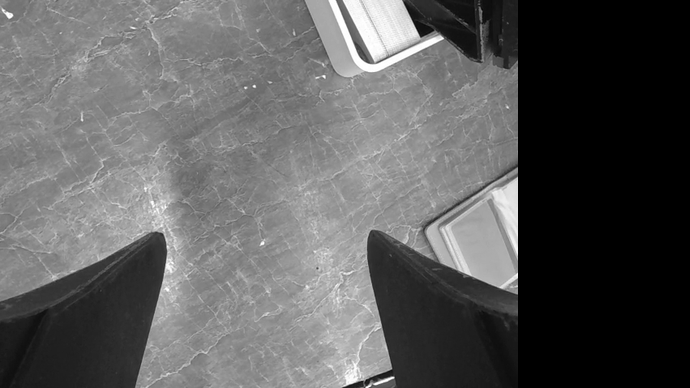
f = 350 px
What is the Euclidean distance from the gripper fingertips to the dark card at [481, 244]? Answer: 0.279 m
